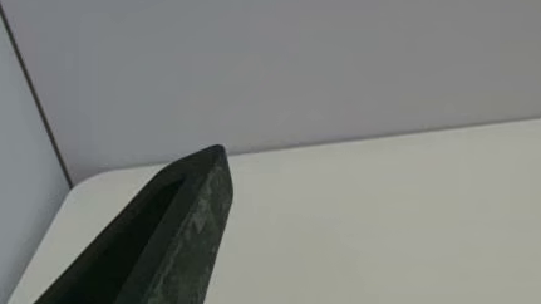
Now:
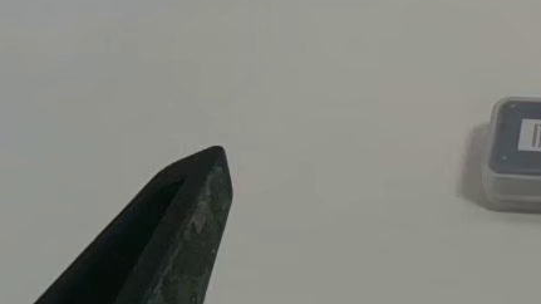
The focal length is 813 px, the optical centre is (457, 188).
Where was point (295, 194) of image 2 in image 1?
out of view
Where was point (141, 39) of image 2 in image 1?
out of view
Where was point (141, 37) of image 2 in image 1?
out of view
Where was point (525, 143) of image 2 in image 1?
out of view
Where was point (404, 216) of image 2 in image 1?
out of view
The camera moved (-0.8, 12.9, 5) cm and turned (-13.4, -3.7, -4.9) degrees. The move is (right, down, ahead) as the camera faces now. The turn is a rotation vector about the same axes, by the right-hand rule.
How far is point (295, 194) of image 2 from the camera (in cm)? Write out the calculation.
In image 1: out of view, so can't triangulate
Estimated depth ~ 24.5 cm
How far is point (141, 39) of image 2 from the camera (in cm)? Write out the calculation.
In image 1: out of view, so can't triangulate
Estimated depth ~ 30.8 cm
